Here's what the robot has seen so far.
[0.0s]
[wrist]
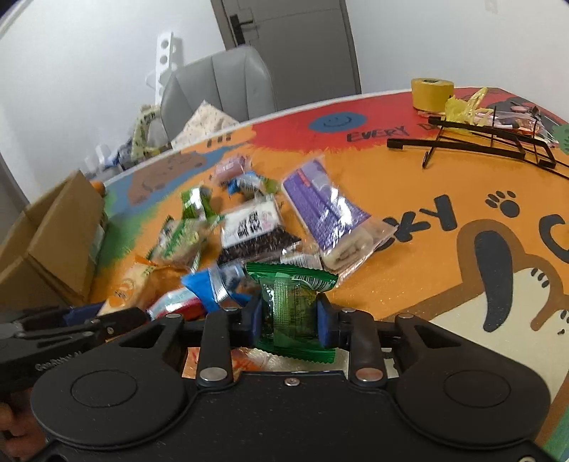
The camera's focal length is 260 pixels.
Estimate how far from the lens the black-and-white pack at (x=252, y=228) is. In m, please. It's 0.198 metres away.
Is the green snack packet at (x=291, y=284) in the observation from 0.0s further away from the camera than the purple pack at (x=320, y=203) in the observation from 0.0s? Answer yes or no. no
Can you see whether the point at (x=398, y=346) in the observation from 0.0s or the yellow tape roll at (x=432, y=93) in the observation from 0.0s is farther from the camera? It would be the yellow tape roll at (x=432, y=93) in the observation from 0.0s.
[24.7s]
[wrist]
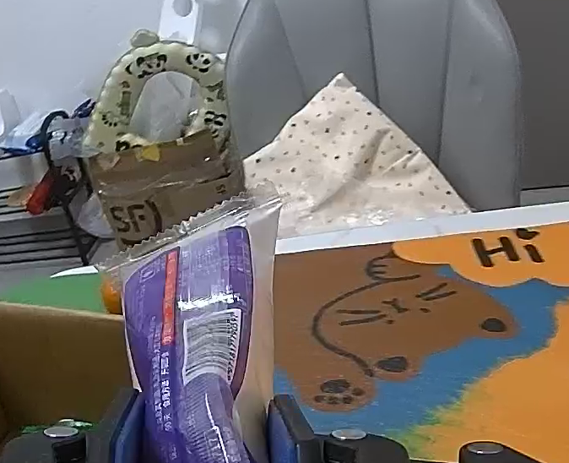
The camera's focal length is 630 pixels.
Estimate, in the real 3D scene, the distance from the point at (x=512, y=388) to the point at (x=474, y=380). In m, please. 0.023 metres
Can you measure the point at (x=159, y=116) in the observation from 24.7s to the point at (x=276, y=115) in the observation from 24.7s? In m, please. Roughly 0.775 metres.
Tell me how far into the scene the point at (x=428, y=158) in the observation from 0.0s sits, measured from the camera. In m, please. About 0.273 metres.
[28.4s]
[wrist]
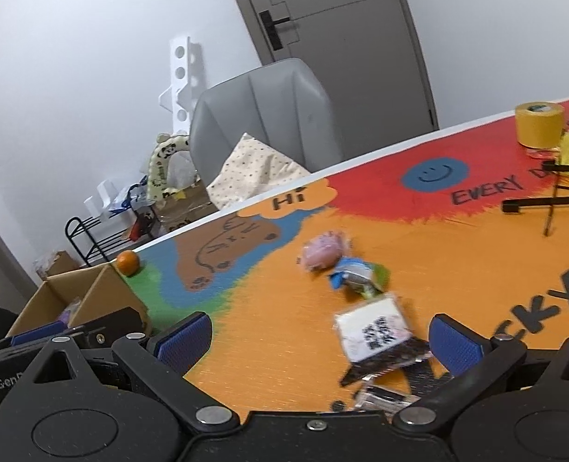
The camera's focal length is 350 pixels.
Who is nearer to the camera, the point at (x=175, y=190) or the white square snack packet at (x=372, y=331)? The white square snack packet at (x=372, y=331), it seems.
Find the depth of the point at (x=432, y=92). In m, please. Roughly 1.733 metres from the viewpoint.
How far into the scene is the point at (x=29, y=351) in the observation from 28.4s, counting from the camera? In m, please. Roughly 0.118 metres.
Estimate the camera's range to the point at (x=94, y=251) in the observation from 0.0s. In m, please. Looks like 0.286 metres.
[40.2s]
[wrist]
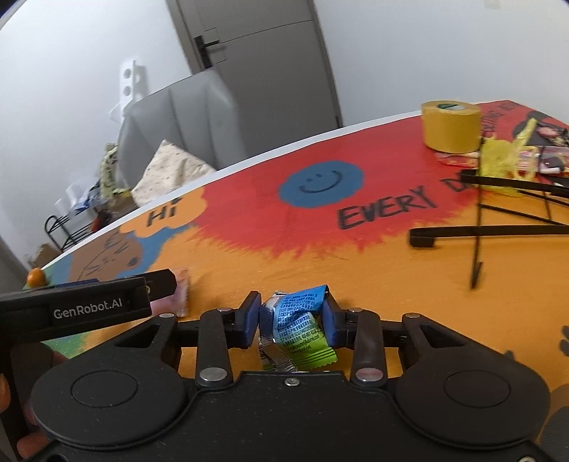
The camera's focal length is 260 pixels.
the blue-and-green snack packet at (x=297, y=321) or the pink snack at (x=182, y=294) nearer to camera That would be the blue-and-green snack packet.
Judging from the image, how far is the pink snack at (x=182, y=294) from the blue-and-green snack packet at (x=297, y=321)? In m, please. They're about 0.107 metres apart.
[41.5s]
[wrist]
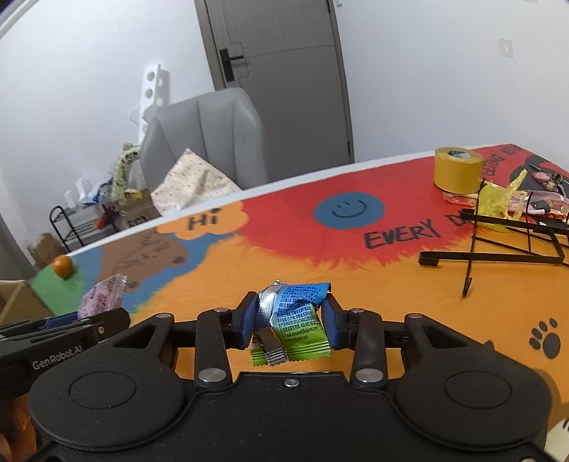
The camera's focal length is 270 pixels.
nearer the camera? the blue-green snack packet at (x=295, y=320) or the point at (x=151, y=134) The nearer one is the blue-green snack packet at (x=295, y=320).
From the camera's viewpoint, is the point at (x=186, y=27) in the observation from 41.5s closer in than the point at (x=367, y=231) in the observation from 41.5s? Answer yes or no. no
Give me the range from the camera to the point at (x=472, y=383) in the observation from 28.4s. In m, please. Depth: 0.063 metres.
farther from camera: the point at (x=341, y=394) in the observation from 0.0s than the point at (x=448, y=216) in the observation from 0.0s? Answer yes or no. no
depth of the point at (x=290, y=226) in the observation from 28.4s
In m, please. I'd say 0.457 metres.
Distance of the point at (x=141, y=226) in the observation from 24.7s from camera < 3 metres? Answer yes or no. yes
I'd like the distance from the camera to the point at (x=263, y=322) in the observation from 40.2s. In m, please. Close to 0.123 metres.
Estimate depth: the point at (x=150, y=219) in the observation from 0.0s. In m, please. About 0.318 metres.
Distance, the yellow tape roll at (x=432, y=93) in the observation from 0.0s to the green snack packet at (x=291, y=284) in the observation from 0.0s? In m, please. They're about 0.410 metres apart.
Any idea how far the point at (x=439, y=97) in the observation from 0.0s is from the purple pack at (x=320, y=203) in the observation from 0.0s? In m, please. About 0.327 metres apart.
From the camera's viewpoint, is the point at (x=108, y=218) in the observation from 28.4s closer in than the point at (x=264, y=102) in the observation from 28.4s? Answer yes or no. no
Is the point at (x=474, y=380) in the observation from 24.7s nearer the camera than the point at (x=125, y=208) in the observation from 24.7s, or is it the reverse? The point at (x=474, y=380) in the observation from 24.7s, I think.
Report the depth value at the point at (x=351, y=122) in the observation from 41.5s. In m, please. It's about 1.743 metres away.
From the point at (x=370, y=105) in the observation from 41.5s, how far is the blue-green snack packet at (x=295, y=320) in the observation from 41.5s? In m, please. They're about 1.530 metres apart.
